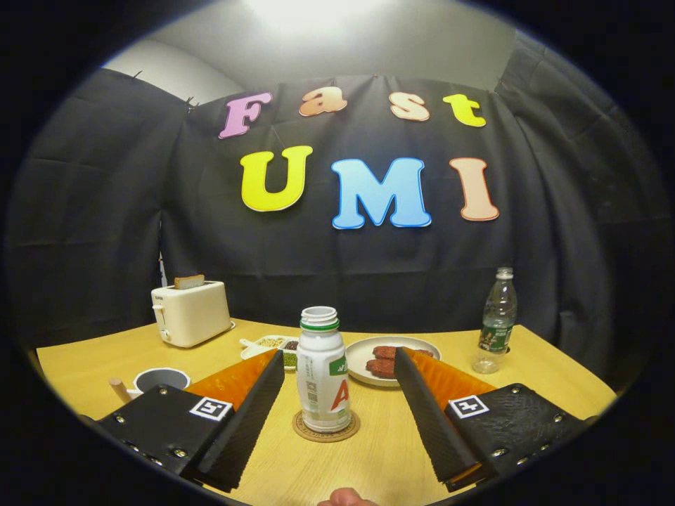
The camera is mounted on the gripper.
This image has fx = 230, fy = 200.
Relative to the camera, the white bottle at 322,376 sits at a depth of 18 cm.
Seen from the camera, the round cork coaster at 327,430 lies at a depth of 19 cm.
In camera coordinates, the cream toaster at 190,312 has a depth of 46 cm.
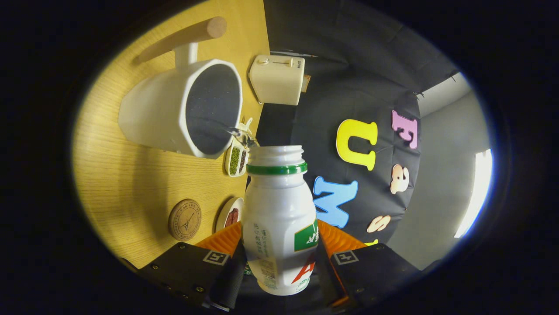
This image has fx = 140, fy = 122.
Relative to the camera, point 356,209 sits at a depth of 70 cm.
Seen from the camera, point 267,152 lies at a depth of 8 cm.
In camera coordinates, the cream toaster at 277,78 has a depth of 33 cm.
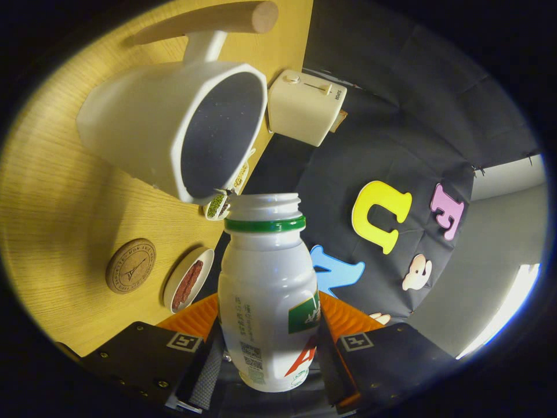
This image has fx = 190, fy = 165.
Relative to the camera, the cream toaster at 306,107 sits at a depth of 34 cm.
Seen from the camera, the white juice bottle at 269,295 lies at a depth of 8 cm.
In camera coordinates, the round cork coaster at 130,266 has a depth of 16 cm.
